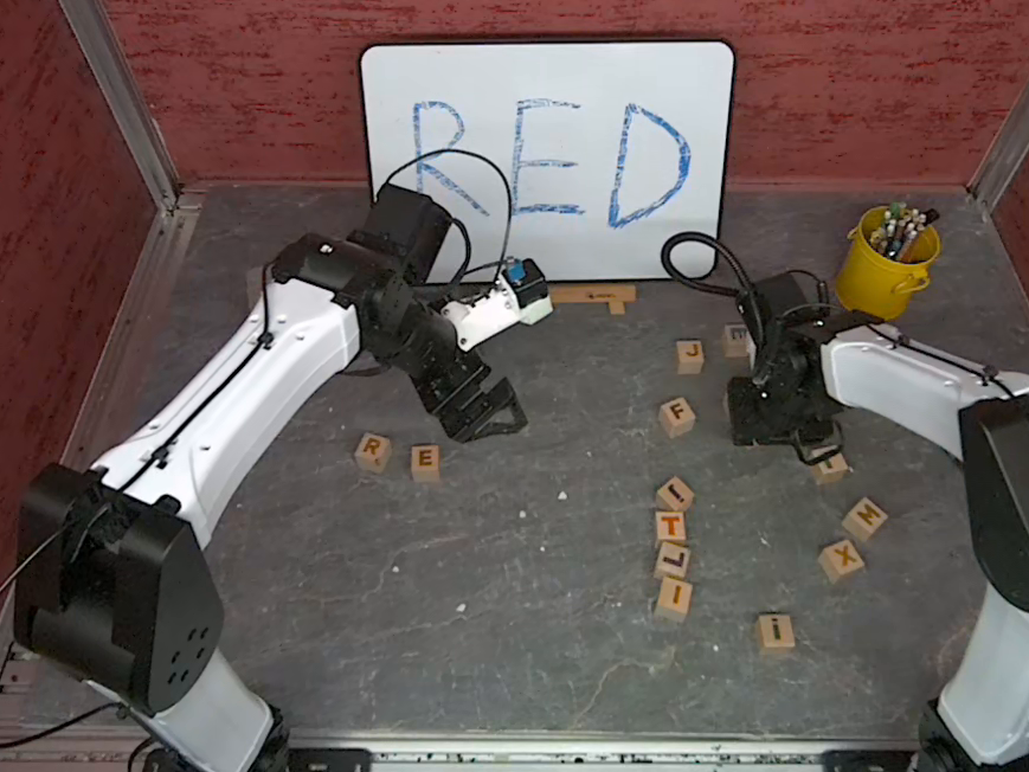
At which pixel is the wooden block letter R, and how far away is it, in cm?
(372, 452), 94.1 cm
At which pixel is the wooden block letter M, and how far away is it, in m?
(866, 516), 0.898 m
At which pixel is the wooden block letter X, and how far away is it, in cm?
(837, 561), 87.0 cm
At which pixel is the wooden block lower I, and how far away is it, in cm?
(676, 593), 84.4 cm
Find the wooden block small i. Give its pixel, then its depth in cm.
(776, 631), 82.3 cm
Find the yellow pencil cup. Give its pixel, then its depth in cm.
(891, 252), 99.6 cm
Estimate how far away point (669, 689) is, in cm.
81.7
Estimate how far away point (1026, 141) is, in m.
1.176
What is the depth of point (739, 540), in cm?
91.1
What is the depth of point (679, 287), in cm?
89.7
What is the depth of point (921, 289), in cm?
103.8
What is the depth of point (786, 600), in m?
0.871
